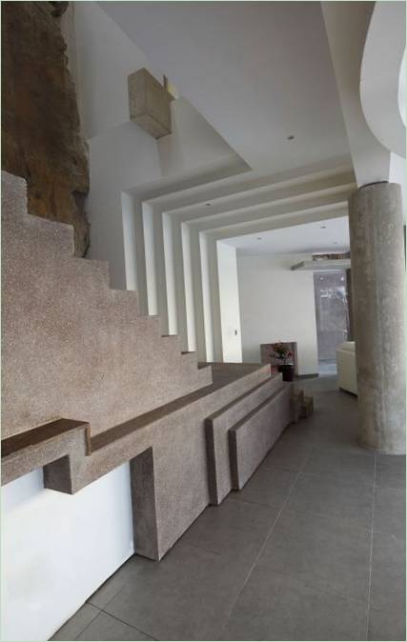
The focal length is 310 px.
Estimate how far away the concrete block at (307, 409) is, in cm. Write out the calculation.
Endpoints: (306, 396), (306, 418)
True span ≈ 34.2 cm
Span in the image = 418 − 396 = 22 px
Depth = focal length × true span ÷ span in the image = 310 × 34.2 ÷ 22 = 481.9 cm
